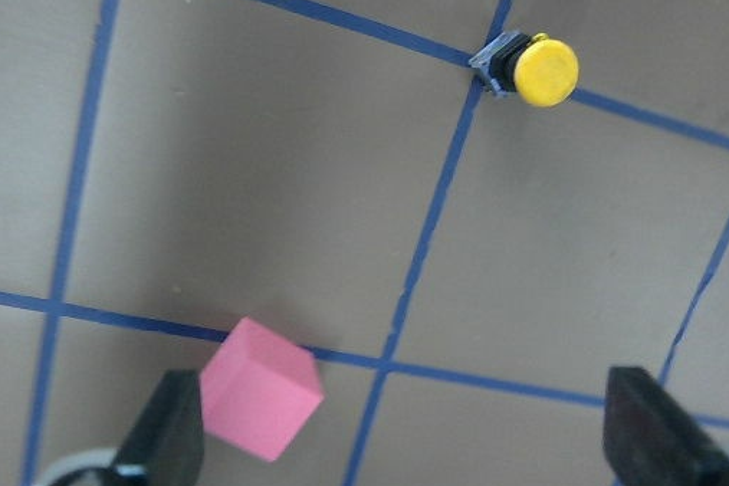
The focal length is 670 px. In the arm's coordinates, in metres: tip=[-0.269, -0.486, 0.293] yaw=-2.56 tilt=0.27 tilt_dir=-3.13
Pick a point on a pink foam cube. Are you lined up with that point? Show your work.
Pink foam cube: pixel (260, 383)
Spot straight below the gripper: (274, 120)
Error right in the picture ≈ -0.024 m
Error up in the picture ≈ -0.159 m
Picture right, in the arm's axes = (cos(yaw), sin(yaw)) = (cos(-2.56), sin(-2.56)) = (-0.836, -0.549)
Picture up, in the arm's axes = (-sin(yaw), cos(yaw)) = (0.549, -0.836)
Move = error right * picture right + error up * picture up = -0.024 * (-0.836, -0.549) + (-0.159) * (0.549, -0.836) = (-0.067, 0.146) m
Target = tip + move = (-0.269, -0.486) + (-0.067, 0.146) = (-0.336, -0.340) m
Distance to move = sqrt((-0.067)^2 + 0.146^2) = 0.161 m
Lined up (within 0.02 m)? 0.161 >= 0.02, so no
